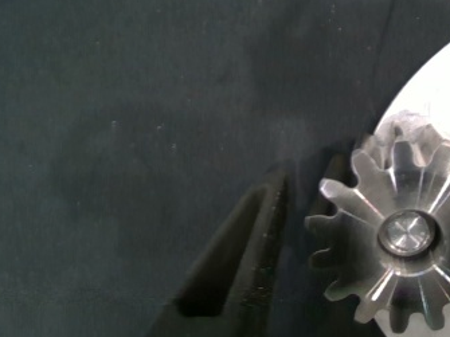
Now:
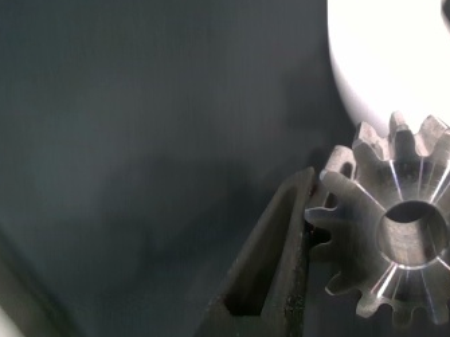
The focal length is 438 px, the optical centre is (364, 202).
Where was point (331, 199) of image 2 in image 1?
on the gripper
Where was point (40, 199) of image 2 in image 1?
out of view
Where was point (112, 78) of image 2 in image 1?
[84, 249]
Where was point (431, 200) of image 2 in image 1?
moved
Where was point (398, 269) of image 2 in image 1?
moved
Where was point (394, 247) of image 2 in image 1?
moved
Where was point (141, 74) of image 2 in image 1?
[121, 247]
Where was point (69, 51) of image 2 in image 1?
[28, 215]
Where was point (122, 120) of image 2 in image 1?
[98, 296]
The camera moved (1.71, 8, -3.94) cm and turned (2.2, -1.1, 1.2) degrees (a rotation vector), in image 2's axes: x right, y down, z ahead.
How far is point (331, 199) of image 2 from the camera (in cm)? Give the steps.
Same point in image 1: it moves with the camera, so can't triangulate
Estimated depth ≈ 10.4 cm
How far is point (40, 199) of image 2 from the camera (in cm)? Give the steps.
Same point in image 1: out of view, so can't triangulate
Estimated depth ≈ 21.1 cm
